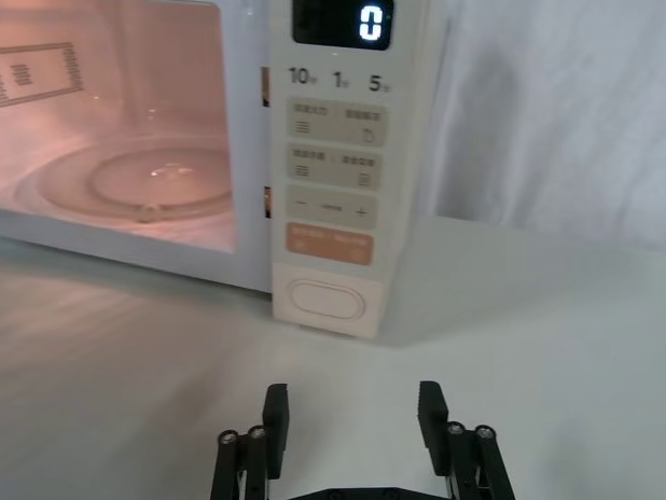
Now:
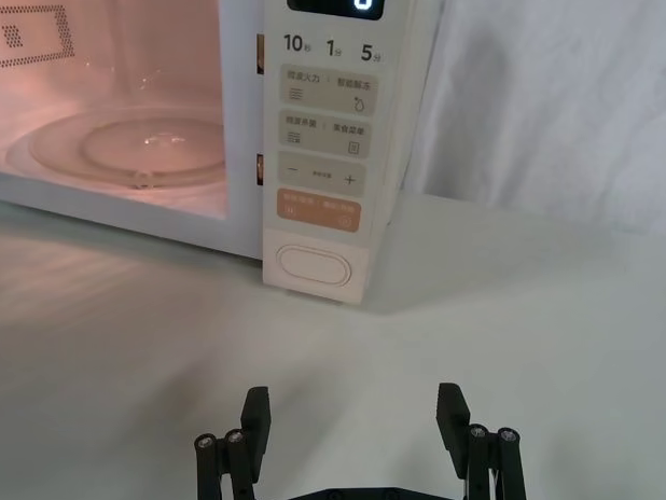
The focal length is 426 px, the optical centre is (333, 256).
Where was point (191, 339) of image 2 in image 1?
[200, 381]
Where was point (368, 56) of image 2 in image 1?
[376, 87]
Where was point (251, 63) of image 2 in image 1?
[256, 95]
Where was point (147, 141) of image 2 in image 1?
[154, 173]
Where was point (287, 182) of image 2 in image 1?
[296, 216]
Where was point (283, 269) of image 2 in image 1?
[295, 304]
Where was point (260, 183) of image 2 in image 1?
[268, 216]
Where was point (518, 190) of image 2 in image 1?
[533, 208]
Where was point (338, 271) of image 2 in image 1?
[352, 305]
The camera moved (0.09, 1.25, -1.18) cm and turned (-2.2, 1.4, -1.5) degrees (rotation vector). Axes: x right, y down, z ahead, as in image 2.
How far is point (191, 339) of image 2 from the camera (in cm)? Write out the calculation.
In image 1: (200, 381)
Lens distortion: small
Without the rotation = (200, 381) rotated by (2.2, -1.4, 1.5) degrees = (187, 361)
Shift in y = 361 - 339 = 22 px
Pixels from centre = 361 - 256 = 105 px
Depth = (focal length * move down - pixels from centre * move ahead) / shift = (426 * 1.25 - 105 * (-1.18)) / 22 = (532.5 - (-123.9)) / 22 = 656.4 / 22 = 29.8 cm
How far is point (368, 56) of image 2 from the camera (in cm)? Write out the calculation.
In image 1: (376, 87)
Lens distortion: small
Without the rotation = (376, 87) rotated by (2.2, -1.4, 1.5) degrees = (371, 69)
Shift in y = 69 - 56 = 13 px
Pixels from centre = 69 - 256 = -187 px
Depth = (focal length * move down - pixels from centre * move ahead) / shift = (426 * 1.25 - (-187) * (-1.18)) / 13 = (532.5 - 220.66) / 13 = 311.84 / 13 = 24.0 cm
